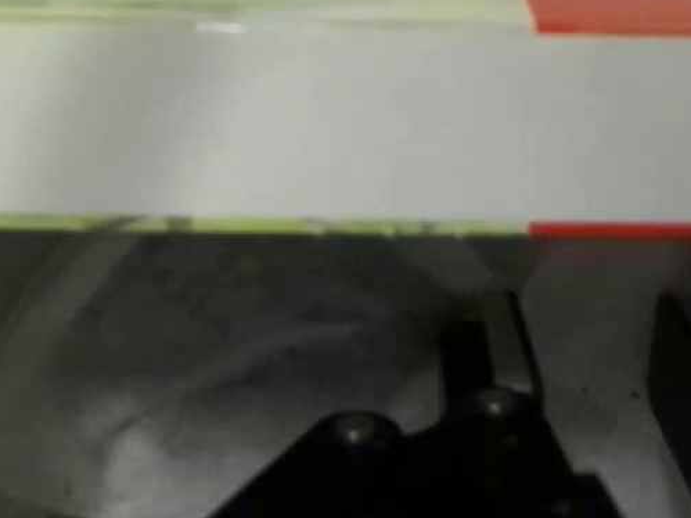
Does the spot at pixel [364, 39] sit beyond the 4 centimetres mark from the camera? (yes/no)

Yes.

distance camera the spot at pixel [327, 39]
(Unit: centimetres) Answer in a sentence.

The estimated depth of the spot at pixel [327, 39] from the camera is 9.6 centimetres.

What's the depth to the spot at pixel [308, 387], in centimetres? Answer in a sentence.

Measured from the camera, the spot at pixel [308, 387] is 17.8 centimetres away.

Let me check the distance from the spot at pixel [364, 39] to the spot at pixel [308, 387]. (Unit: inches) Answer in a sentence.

The spot at pixel [364, 39] and the spot at pixel [308, 387] sit about 3.7 inches from each other.

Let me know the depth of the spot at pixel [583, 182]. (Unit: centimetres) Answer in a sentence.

In this image, the depth of the spot at pixel [583, 182] is roughly 9.9 centimetres.

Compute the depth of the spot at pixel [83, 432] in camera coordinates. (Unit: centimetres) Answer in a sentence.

Measured from the camera, the spot at pixel [83, 432] is 18.5 centimetres away.

